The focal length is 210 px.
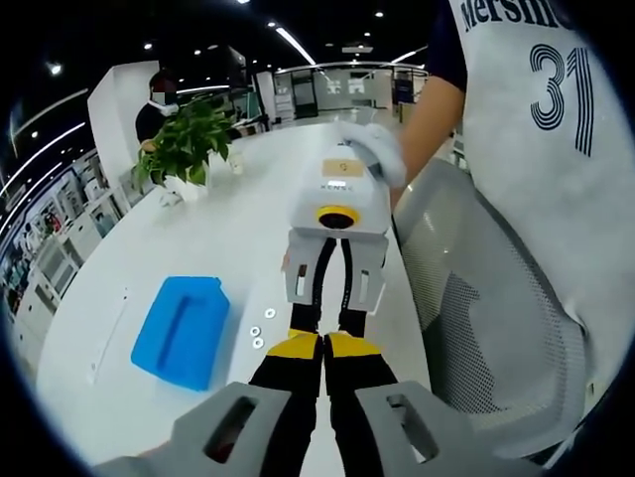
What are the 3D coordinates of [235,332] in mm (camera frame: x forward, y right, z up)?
(262, -123, -132)

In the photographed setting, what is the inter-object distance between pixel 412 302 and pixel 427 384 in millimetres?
121

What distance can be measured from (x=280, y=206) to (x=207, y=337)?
0.370 meters

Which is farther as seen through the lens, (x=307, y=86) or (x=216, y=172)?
(x=307, y=86)

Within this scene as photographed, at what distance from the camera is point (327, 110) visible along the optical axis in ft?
18.639

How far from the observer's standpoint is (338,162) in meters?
0.127

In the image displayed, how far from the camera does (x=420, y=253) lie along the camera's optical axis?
33.6 cm

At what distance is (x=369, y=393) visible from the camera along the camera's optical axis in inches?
2.11

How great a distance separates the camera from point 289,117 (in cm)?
594.5

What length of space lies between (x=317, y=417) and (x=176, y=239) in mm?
529

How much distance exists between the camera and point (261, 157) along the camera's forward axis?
0.940m

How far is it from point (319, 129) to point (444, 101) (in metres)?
1.313

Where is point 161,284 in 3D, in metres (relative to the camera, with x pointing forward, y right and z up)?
(0.344, -0.342, -0.095)

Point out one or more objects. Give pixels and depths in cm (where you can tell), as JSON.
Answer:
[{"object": "leafy potted plant", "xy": [184, 144], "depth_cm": 46.3}, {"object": "grey mesh chair", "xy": [485, 337]}]

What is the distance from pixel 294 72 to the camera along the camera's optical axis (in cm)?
490.6

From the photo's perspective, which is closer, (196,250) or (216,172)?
(196,250)

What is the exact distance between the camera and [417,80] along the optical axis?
14.814ft

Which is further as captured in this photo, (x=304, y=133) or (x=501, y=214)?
(x=304, y=133)
